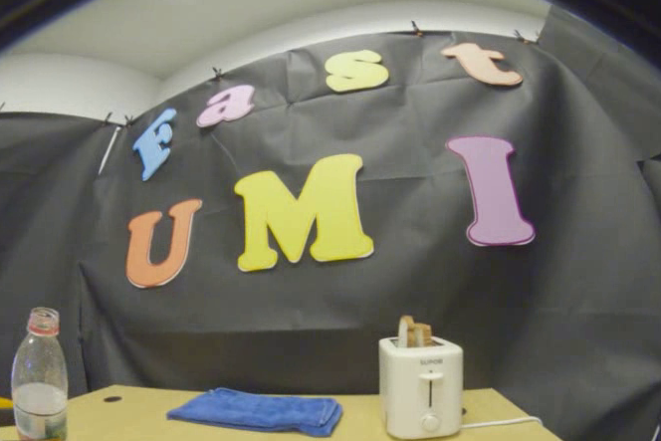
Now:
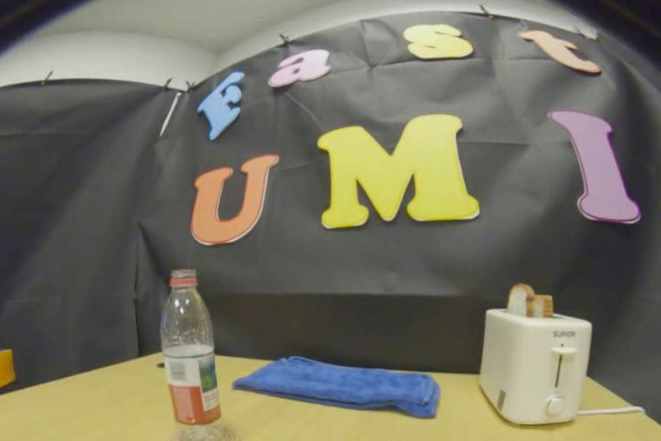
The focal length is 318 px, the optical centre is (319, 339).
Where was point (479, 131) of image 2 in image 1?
[379, 168]
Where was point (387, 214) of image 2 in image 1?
[293, 256]
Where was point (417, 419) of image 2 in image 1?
[315, 438]
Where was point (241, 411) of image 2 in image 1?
[172, 438]
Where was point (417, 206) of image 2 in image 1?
[319, 248]
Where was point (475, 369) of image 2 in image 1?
[376, 391]
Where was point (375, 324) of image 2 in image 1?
[287, 355]
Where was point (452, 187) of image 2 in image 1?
[349, 228]
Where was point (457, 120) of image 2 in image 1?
[358, 160]
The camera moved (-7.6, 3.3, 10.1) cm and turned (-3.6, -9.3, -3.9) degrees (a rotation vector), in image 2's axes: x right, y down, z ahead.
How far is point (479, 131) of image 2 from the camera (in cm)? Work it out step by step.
Same point in image 1: (379, 168)
Lens distortion: too large to triangulate
Estimated depth ≈ 48.7 cm
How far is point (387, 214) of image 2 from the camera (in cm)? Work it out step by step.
Same point in image 1: (293, 256)
Lens distortion: too large to triangulate
Estimated depth ≈ 64.1 cm
